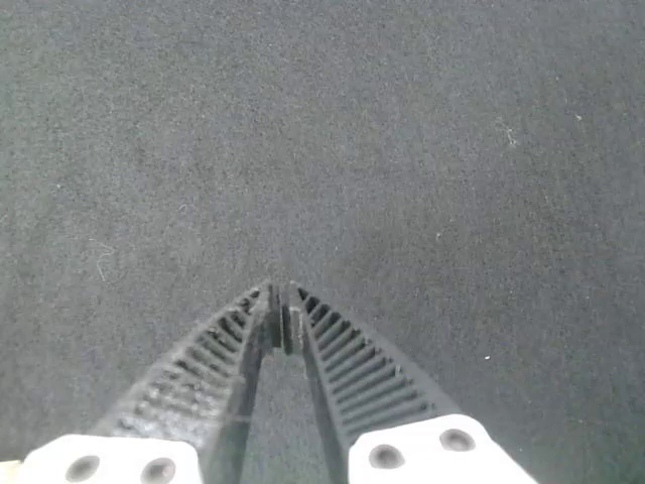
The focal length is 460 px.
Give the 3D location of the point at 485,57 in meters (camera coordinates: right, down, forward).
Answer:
(0.070, -0.074, 0.192)

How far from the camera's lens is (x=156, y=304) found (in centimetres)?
17.7

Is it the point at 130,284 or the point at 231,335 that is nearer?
the point at 231,335

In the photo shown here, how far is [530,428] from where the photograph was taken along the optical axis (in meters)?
0.164

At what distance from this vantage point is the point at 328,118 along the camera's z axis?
0.189 metres

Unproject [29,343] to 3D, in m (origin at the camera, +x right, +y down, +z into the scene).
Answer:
(-0.110, 0.041, 0.176)

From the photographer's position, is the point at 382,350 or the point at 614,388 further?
the point at 614,388

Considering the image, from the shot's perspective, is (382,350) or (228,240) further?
(228,240)

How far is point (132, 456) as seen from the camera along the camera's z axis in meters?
0.074

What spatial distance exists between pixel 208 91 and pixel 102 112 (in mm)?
45

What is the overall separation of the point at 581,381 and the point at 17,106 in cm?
24.9

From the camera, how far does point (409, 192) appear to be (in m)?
0.182

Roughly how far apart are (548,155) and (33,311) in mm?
211

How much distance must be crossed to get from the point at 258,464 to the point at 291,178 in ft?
0.352

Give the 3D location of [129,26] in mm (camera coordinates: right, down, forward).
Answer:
(-82, -91, 201)

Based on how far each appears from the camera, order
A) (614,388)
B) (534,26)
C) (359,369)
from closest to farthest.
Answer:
(359,369), (614,388), (534,26)

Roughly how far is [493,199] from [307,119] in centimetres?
8.1

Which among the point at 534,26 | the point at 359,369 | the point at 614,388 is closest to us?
the point at 359,369

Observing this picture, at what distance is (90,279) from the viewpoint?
17.9 centimetres

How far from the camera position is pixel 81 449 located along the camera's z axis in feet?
0.247

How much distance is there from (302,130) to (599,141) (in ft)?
0.390

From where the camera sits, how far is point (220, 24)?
0.654 feet

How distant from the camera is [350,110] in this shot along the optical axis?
0.189 meters
